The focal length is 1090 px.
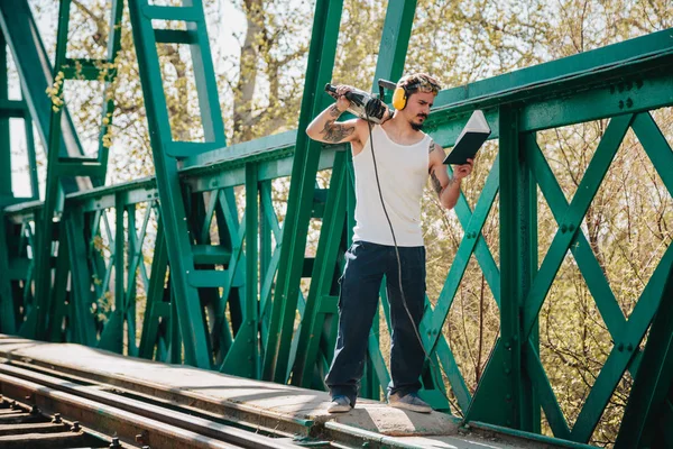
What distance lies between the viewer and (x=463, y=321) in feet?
30.1

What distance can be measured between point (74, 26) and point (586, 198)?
16555mm

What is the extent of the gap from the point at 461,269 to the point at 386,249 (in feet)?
2.60

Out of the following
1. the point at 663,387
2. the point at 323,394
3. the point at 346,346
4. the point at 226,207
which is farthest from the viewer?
the point at 226,207

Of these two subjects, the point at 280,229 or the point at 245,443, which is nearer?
the point at 245,443

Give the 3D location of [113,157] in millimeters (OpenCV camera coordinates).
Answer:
(-3902, -1169, 19047)

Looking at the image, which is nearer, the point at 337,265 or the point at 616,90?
the point at 616,90

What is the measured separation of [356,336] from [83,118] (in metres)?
12.5

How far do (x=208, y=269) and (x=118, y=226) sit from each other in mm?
2242

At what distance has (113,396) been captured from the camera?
7496 millimetres

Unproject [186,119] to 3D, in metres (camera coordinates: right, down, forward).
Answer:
(-2.62, -1.83, 19.00)

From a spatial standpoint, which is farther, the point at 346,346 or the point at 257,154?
the point at 257,154

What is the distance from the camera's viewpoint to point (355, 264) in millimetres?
5805

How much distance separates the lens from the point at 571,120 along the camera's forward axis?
18.1 ft

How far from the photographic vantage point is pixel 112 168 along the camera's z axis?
19.0 m

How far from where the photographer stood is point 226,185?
9.50 meters

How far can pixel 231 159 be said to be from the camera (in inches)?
358

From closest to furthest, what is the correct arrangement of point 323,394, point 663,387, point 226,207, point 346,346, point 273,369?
point 663,387
point 346,346
point 323,394
point 273,369
point 226,207

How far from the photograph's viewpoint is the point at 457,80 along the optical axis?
41.1 feet

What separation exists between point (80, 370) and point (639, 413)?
5625 millimetres

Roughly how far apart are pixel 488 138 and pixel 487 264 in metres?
0.71

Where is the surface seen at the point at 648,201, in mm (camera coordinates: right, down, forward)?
(2371, -175, 8250)

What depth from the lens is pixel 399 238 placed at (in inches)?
227
